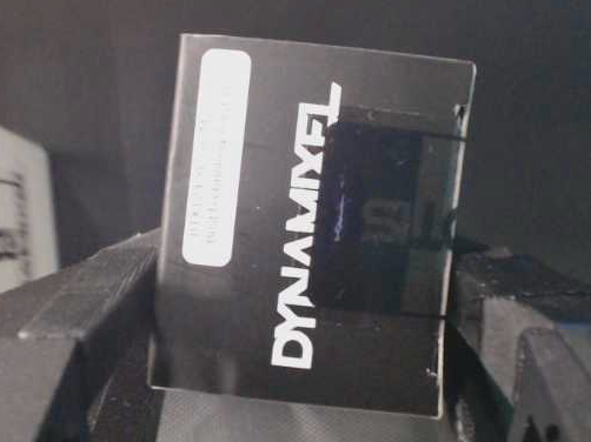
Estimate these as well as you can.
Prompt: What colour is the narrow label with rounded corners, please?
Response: White

Prompt: Need the closer of the spot at pixel (260, 225) and the spot at pixel (540, 194) to the camera. Reply in plain English.
Response: The closer one is the spot at pixel (260, 225).

Prompt: Now find how far the box at (309, 227) is from the spot at pixel (154, 105). Reply in plain English.
Response: About 110 mm.

Prompt: I need to know which is nearer the camera, the spot at pixel (435, 151) or the spot at pixel (154, 105). Reply in plain English.
Response: The spot at pixel (435, 151) sits closer.

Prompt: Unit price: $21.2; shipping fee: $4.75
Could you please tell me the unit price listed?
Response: The unit price listed is $21.2.

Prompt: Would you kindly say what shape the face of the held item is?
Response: Roughly rectangular

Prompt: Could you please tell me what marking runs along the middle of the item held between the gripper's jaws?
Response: The word DYNAMIXEL

